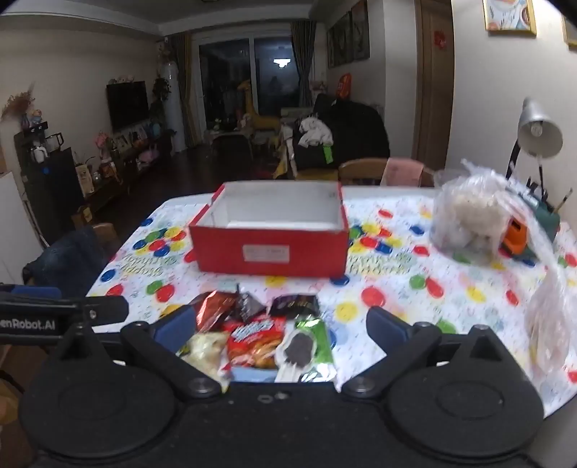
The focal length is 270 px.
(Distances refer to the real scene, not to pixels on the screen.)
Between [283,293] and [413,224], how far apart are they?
415 millimetres

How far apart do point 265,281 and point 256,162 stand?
104.46 inches

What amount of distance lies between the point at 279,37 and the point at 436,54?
10.736 ft

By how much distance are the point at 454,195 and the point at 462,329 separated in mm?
270

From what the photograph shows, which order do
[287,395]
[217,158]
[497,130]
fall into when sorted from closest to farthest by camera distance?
[287,395], [497,130], [217,158]

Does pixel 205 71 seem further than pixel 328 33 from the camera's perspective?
Yes

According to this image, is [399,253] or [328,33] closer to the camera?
[399,253]

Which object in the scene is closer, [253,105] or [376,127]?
[376,127]

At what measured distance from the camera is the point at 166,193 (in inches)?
97.46

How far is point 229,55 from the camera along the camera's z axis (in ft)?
12.954

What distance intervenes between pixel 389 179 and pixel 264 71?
4355mm

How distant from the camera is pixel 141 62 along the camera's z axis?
3.070 meters

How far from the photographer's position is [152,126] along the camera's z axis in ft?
11.783

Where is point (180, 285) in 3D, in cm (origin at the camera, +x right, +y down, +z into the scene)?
(-18.5, 7.1, 45.4)

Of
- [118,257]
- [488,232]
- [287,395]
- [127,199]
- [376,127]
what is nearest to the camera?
[287,395]

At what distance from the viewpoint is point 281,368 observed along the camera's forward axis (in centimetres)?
31.9

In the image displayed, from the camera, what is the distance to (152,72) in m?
3.441

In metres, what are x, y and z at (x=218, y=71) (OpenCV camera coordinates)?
(-1.198, -3.230, 4.111)

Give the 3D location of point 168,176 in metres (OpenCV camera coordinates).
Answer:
(-1.336, -0.811, 2.876)

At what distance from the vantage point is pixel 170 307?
16.09 inches

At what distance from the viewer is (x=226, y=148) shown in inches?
148.28

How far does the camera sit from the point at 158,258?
1.680 feet

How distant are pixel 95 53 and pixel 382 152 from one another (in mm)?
3496
